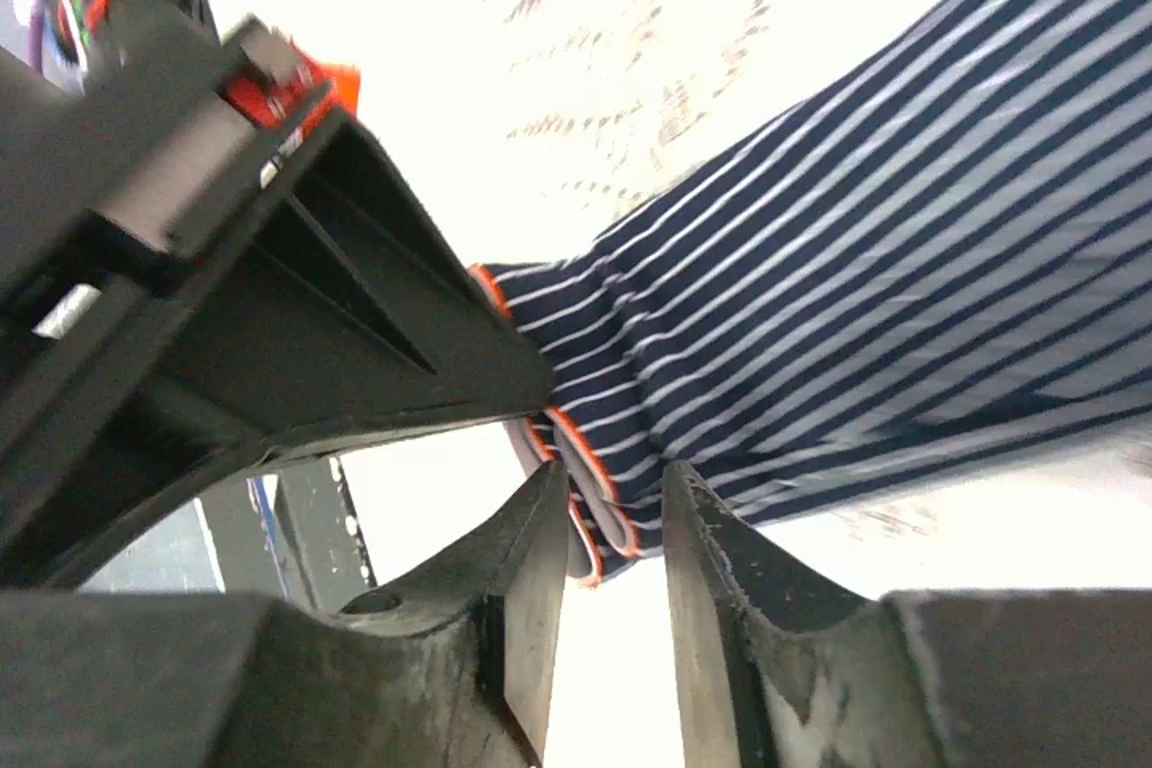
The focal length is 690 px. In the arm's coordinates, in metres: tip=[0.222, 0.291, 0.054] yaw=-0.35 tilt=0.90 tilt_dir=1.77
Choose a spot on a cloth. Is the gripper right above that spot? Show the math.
Cloth: at (957, 276)
Where the gripper would land: (687, 447)
Offset right in the image ≈ 0.059 m
Offset up in the image ≈ 0.043 m
Image right, in the arm's axes = (cos(yaw), sin(yaw)) = (cos(-0.35), sin(-0.35)) = (0.939, -0.343)
Image up, in the arm's axes = (-sin(yaw), cos(yaw)) = (0.343, 0.939)
Move = offset right × image right + offset up × image up = 0.059 × (0.939, -0.343) + 0.043 × (0.343, 0.939) = (0.070, 0.020) m
New position = tip + move = (0.222, 0.291) + (0.070, 0.020) = (0.292, 0.311) m
Distance to move = √(0.070² + 0.020²) = 0.073 m
Lined up (within 0.02 m)? 0.073 ≥ 0.02, so no
